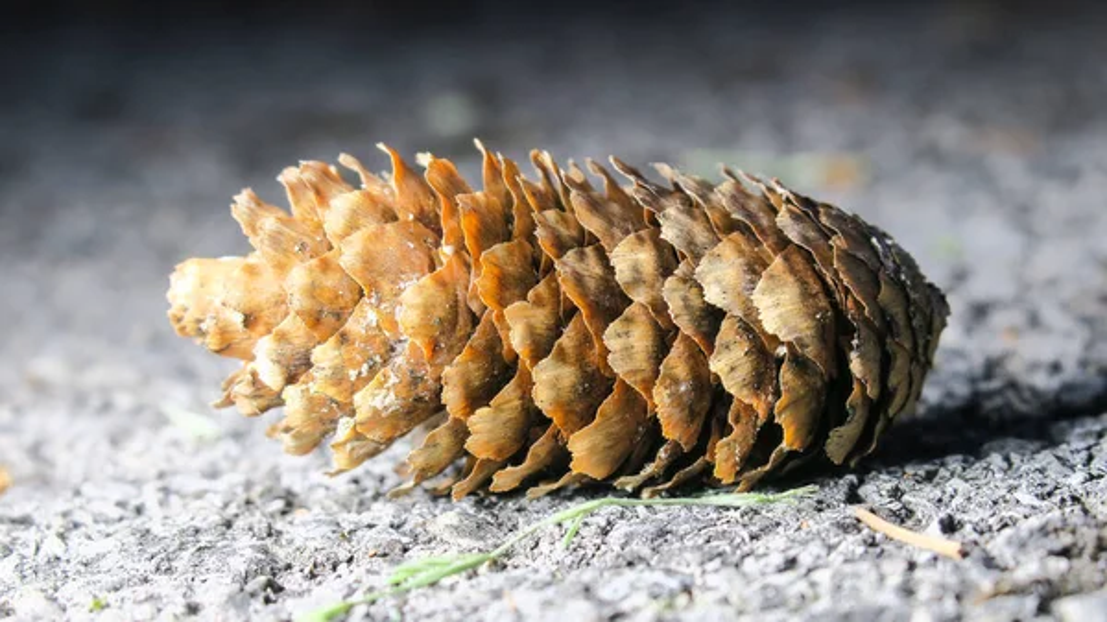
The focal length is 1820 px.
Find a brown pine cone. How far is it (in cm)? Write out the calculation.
Pixel: (561, 325)
Opposite edges: (168, 298), (938, 336)
Size in the image = sqrt((938 - 168)^2 + (336 - 298)^2) = 771 px
Actual size: about 8.0 cm
Depth = focal length * actual size / size in the image = 1820 * 8.0 / 771 = 18.9 cm
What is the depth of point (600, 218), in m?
0.192
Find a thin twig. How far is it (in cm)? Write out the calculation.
Pixel: (910, 536)
Opposite edges: (855, 514), (964, 556)
Size in the image = sqrt((964 - 855)^2 + (556 - 514)^2) = 117 px
Actual size: about 1.1 cm
Depth = focal length * actual size / size in the image = 1820 * 1.1 / 117 = 17.1 cm
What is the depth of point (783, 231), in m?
0.191
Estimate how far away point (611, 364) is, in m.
0.185
